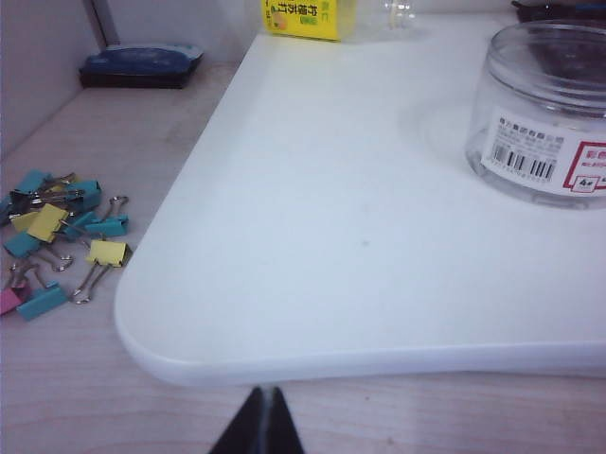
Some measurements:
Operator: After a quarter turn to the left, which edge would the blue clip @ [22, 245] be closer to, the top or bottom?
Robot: bottom
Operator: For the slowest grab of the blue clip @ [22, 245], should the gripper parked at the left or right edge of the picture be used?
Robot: right
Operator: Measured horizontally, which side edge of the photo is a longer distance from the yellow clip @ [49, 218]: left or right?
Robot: right
